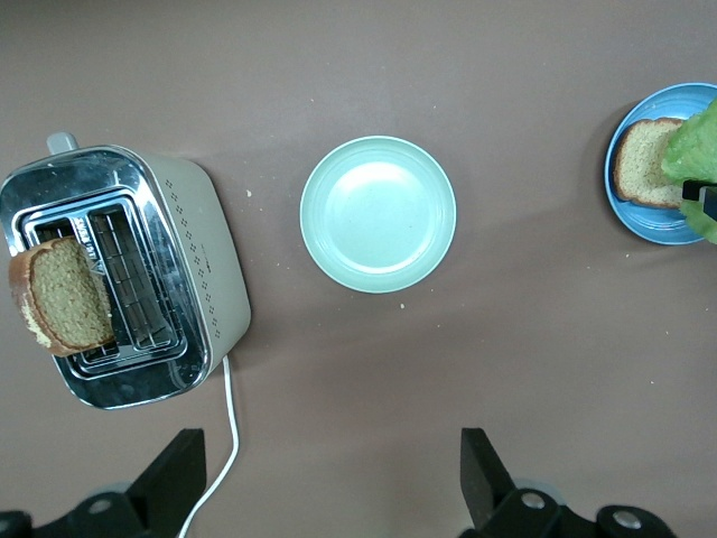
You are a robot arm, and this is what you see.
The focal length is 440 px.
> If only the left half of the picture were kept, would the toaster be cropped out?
no
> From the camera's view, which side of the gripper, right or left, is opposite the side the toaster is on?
right
